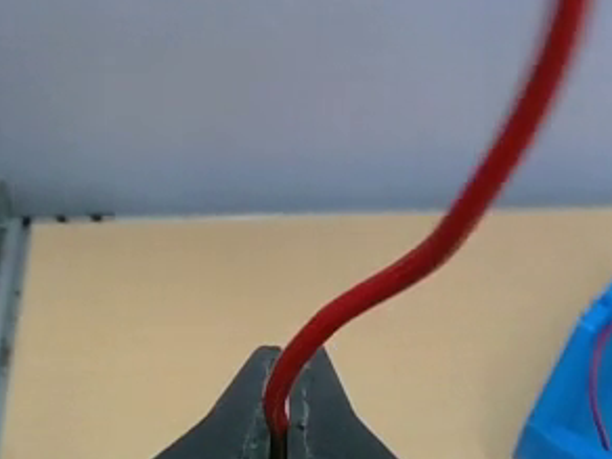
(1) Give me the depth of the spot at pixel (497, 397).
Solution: around 0.567 m
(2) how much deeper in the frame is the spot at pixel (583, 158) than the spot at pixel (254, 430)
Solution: around 0.714 m
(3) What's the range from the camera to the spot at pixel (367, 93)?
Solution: around 0.734 m
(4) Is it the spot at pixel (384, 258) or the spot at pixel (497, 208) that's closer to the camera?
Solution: the spot at pixel (384, 258)
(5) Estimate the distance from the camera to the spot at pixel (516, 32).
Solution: around 0.727 m
